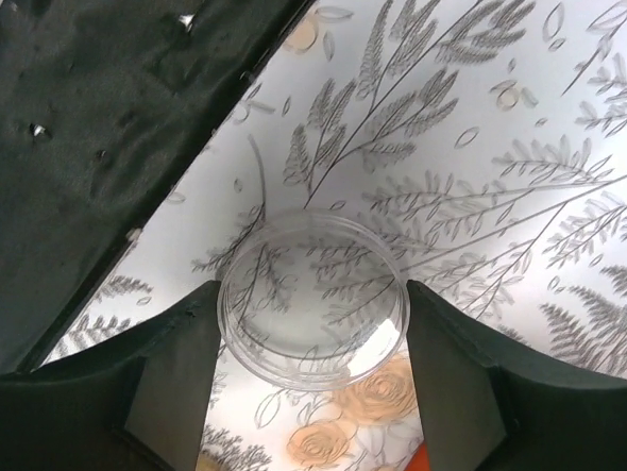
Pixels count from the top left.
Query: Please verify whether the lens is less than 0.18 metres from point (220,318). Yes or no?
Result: yes
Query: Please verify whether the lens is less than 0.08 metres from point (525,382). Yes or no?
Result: yes
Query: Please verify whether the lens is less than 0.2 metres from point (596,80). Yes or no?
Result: yes
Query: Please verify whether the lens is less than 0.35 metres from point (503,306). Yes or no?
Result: yes
